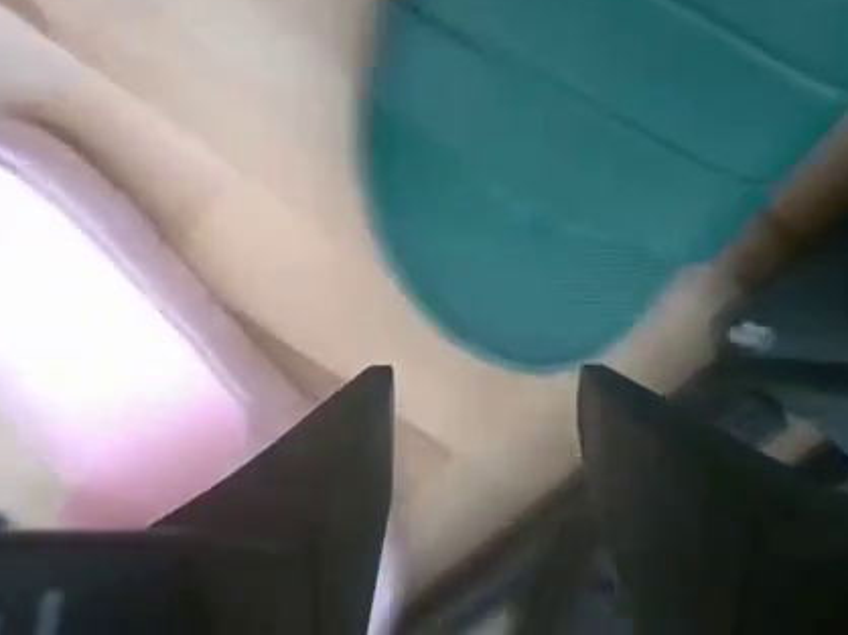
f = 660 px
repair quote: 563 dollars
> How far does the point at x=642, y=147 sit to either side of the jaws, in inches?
Right 1.6 in
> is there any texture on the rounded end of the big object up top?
yeah, there's a patch of fine parallel ridges or lines near it.
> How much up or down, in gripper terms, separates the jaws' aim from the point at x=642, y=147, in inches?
Up 1.1 in
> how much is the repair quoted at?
563 dollars
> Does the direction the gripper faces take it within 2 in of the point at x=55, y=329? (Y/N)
N
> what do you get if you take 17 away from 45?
45 minus 17 is 28.
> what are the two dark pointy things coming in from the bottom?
they look like the fingers of the gripper.
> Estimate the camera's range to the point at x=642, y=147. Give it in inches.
Around 6.5 in
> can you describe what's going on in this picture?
it's a blurry close-up looking past two dark gripper fingers at a pale tan surface. a teal thing with a rounded end is at the top right, and a pinkish thing with a very bright, washed-out middle is on the left. there's some dark clutter over on the right side.
